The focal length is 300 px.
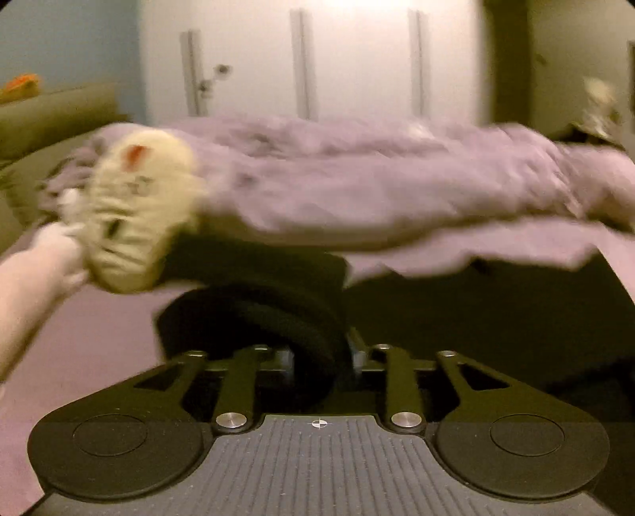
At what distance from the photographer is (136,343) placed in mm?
319

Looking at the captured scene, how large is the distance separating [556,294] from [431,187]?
27.1cm

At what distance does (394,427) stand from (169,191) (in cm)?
45.3

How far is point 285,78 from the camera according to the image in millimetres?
1716

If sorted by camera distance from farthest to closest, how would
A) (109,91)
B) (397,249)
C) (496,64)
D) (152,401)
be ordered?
(496,64) > (109,91) > (397,249) > (152,401)

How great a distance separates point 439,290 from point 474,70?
2.065 meters

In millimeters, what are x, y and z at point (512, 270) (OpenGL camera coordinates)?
(283, -12, -366)

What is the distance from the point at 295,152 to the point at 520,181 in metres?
0.561

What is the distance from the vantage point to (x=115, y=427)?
0.158ft

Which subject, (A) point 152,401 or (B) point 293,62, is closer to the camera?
(A) point 152,401

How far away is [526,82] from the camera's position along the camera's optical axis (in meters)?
2.133

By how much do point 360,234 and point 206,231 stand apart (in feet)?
0.809

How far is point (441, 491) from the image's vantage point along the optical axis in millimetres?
38

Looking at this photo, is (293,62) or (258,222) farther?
(293,62)

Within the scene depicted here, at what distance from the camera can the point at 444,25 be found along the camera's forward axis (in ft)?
4.598

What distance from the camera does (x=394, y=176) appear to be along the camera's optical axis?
1.581 feet

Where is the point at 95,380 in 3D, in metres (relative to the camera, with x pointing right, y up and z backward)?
(-0.269, -0.143, -0.261)

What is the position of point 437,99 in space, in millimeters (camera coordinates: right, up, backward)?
(828, 1129, -1724)

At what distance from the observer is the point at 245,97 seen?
178.6cm

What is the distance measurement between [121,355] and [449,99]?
2.217m

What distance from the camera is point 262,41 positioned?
1567mm

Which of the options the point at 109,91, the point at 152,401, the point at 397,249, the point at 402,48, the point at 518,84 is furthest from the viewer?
the point at 518,84

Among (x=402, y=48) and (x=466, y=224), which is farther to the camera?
(x=402, y=48)
